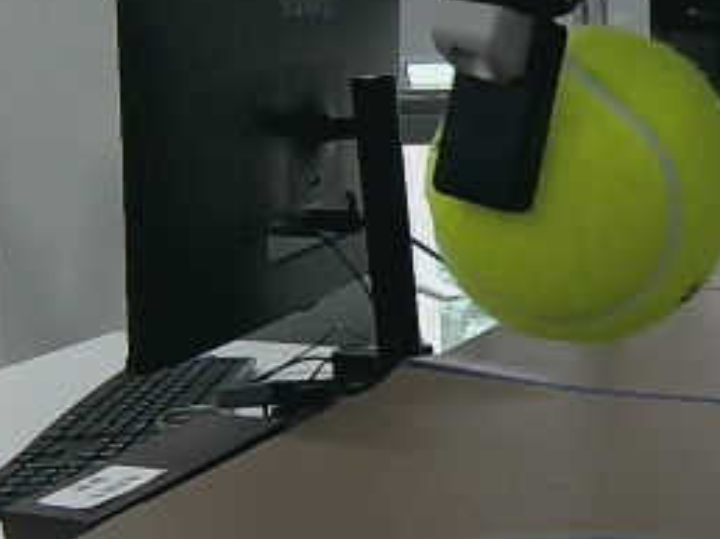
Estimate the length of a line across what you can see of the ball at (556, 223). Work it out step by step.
Real size ≈ 7.0 cm
Endpoints: (468, 295), (715, 94)
Size in pixels = sqrt((715 - 468)^2 + (295 - 94)^2) = 318 px
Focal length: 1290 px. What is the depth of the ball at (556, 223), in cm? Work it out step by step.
Depth = focal length * real size / size in pixels = 1290 * 7.0 / 318 = 28.4 cm
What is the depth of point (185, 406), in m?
1.266
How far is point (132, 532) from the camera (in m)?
0.734
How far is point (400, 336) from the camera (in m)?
1.165
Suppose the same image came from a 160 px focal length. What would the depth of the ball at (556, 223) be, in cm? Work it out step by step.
Depth = focal length * real size / size in pixels = 160 * 7.0 / 318 = 3.5 cm
